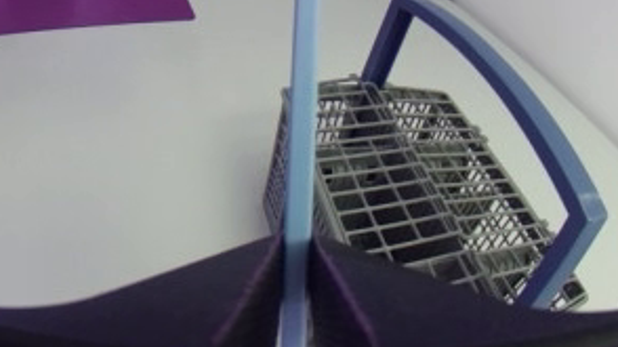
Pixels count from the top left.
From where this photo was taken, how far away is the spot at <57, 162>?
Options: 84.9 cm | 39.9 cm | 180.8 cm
39.9 cm
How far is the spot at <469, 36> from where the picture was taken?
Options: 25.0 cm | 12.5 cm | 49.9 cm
25.0 cm
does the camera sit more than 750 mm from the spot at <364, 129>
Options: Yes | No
No
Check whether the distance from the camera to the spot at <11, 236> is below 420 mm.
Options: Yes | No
Yes
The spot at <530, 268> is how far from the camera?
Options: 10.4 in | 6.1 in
10.4 in
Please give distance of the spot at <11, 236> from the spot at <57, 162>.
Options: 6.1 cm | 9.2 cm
9.2 cm
